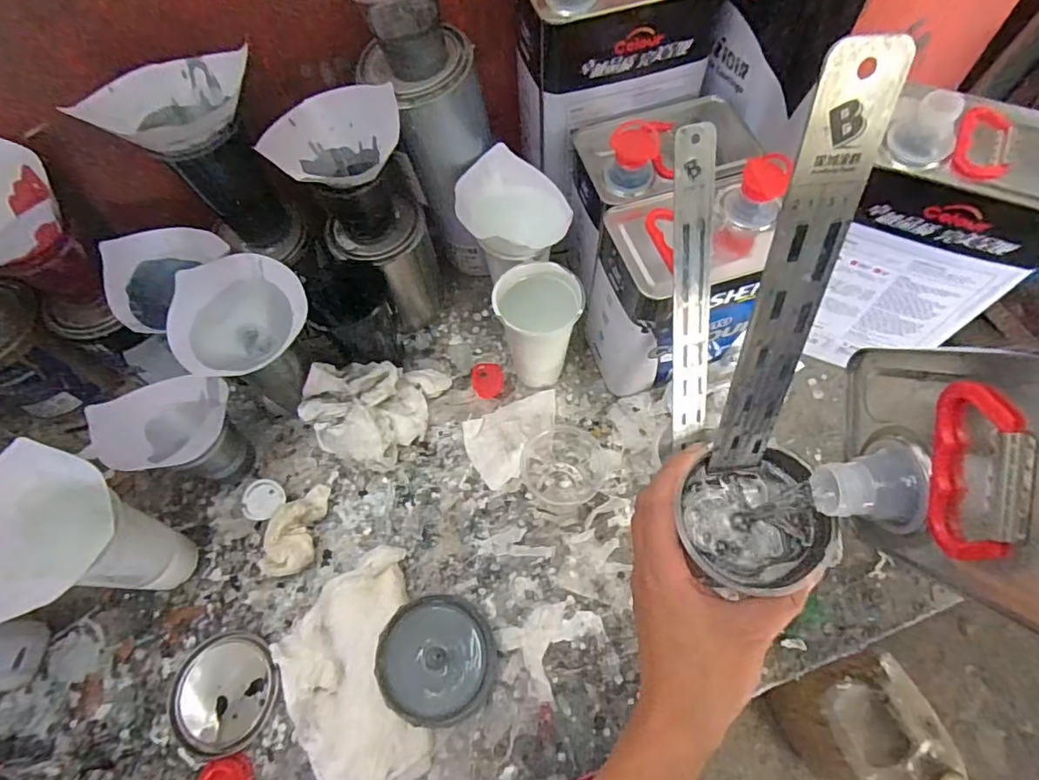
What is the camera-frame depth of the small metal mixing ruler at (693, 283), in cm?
46.2
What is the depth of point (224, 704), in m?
0.497
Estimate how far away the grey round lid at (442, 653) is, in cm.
49.3
